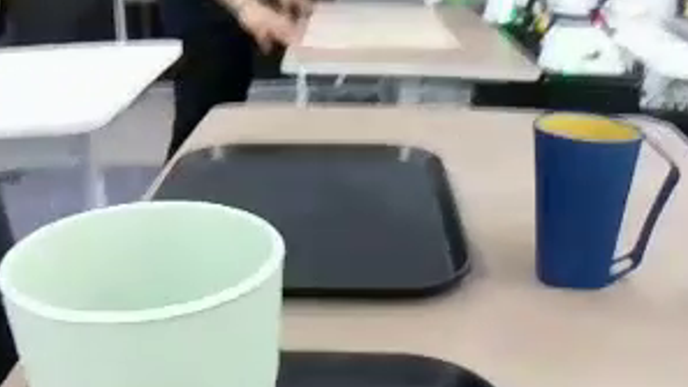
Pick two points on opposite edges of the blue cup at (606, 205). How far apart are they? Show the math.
Physical span ≈ 12.2 cm
Edge pixels: (606, 119), (606, 286)
Span in the image = 286 - 119 = 167 px
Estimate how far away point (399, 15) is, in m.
2.588
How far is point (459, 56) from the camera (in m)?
1.994
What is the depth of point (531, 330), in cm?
54.3
